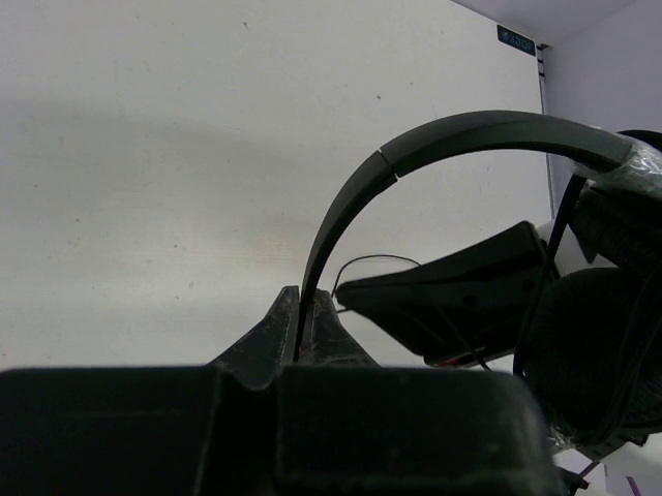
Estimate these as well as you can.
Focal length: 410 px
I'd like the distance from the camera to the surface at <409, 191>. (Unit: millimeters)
The camera sees the surface at <409, 191> at a depth of 597 mm.
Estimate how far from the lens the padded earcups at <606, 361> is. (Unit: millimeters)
The camera sees the padded earcups at <606, 361> at a depth of 165 mm.
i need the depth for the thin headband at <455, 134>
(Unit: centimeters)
The thin headband at <455, 134> has a depth from the camera of 10.3 cm.
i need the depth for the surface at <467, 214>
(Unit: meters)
From the viewpoint of this photo, the surface at <467, 214> is 0.647 m away.
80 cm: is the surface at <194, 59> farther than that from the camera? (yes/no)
no
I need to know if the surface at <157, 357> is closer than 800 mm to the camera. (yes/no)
yes
